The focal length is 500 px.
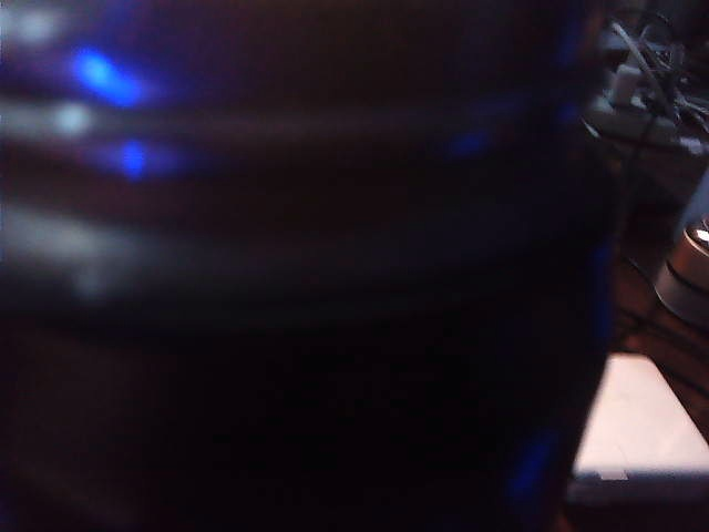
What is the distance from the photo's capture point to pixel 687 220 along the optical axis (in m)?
0.453

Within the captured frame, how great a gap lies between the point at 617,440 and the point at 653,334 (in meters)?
0.141

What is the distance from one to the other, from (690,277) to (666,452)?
166 millimetres

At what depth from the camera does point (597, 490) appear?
24.5cm

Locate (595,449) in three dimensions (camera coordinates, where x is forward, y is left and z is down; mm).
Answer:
(246, -114, 90)

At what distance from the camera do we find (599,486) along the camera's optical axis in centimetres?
24.2

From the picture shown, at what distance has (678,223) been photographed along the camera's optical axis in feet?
1.534

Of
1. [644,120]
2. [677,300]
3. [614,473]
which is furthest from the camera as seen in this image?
[644,120]

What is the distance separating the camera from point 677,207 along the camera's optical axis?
47.3cm

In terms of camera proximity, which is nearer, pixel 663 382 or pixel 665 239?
pixel 663 382

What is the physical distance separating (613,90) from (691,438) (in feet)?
1.815

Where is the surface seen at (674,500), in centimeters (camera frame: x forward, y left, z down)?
(25.4, -15.8, 11.9)

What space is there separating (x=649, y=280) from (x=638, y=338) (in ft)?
0.265

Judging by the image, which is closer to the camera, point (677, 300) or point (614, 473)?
point (614, 473)

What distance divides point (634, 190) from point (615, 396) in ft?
0.897

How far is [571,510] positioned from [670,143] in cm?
57.4

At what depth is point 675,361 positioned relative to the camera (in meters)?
0.340

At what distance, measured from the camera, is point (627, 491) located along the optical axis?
0.246 meters

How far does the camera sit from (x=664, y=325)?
0.368 m

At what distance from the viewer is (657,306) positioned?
15.22 inches

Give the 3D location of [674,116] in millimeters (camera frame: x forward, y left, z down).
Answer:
(663, -411, -193)

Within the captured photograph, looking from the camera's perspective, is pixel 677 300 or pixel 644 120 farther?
pixel 644 120

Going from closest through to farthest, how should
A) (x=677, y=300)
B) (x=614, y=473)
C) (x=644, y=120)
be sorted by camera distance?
(x=614, y=473) → (x=677, y=300) → (x=644, y=120)
